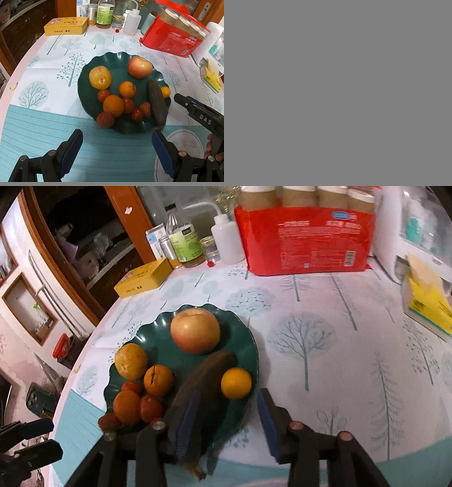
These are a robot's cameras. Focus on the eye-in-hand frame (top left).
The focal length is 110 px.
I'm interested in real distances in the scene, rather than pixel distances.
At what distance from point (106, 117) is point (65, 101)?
11.9cm

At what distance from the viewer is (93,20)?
44.2cm

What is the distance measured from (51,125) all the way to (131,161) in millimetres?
194

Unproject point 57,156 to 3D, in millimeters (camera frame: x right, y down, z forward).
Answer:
(-44, 49, 67)

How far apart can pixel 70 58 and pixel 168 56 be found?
403 millimetres

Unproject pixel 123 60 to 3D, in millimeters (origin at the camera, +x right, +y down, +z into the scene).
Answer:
(35, -94, 329)

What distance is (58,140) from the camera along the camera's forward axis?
19.6cm

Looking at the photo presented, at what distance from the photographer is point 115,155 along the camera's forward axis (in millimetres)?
200

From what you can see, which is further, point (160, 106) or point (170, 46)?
point (170, 46)

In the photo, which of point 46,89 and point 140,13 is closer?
point 46,89

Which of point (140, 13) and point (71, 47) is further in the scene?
point (140, 13)

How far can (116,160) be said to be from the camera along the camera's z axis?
0.635 ft

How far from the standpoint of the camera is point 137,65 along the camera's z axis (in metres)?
0.269

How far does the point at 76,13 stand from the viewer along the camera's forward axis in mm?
429

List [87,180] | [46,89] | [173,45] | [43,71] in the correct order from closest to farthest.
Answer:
[87,180]
[46,89]
[43,71]
[173,45]

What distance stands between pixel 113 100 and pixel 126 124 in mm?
60

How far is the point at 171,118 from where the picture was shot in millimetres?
268

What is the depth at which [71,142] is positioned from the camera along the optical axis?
8.6 centimetres

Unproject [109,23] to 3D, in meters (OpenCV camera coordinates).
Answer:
(-0.014, -0.317, 0.449)

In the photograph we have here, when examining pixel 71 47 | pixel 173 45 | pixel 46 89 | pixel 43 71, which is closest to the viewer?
pixel 46 89

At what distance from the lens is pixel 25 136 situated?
0.180 meters

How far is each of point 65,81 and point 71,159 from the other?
233 millimetres

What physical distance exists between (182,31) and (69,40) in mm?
445
